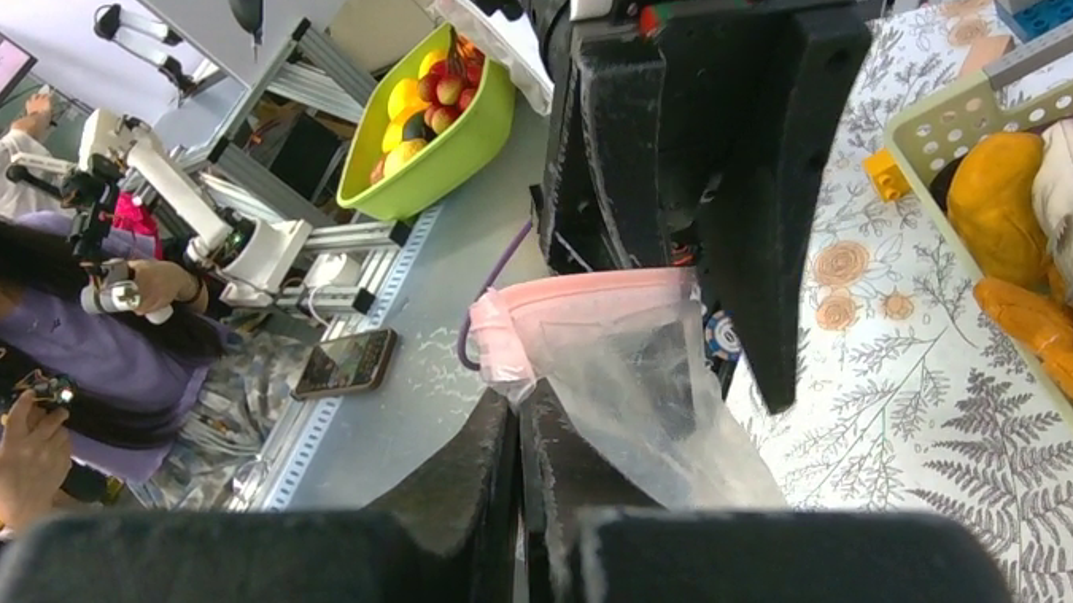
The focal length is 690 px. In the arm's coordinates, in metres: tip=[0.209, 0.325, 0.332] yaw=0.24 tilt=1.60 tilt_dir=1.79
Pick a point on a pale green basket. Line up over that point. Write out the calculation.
Pale green basket: pixel (956, 116)
Spot straight below the gripper: below the picture
Gap right in the picture ≈ 0.140 m
Gap up in the picture ≈ 0.275 m
Picture right, in the arm's axes = (cos(yaw), sin(yaw)) = (cos(0.24), sin(0.24)) = (0.971, 0.238)
Picture up, in the arm's axes = (-sin(yaw), cos(yaw)) = (-0.238, 0.971)
Move = gap right × picture right + gap up × picture up = 0.140 × (0.971, 0.238) + 0.275 × (-0.238, 0.971) = (0.070, 0.300) m
Target = tip + move = (0.209, 0.325) + (0.070, 0.300) = (0.279, 0.625) m
Distance to move = √(0.070² + 0.300²) = 0.308 m
Lined up already (within 0.02 m)? 0.308 ≥ 0.02, so no
